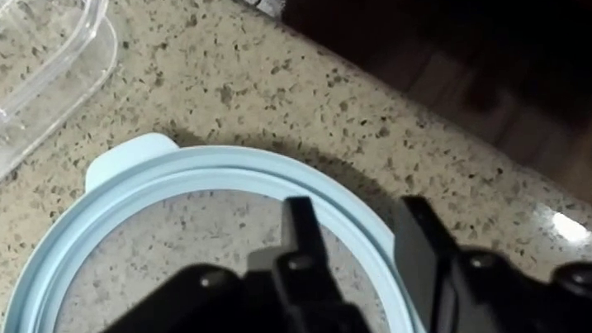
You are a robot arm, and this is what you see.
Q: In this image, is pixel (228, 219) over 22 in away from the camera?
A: no
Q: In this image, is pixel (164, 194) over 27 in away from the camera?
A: no
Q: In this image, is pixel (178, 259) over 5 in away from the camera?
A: yes
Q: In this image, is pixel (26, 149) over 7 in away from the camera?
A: yes
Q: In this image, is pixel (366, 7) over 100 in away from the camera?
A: no
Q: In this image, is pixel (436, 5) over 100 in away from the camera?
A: no
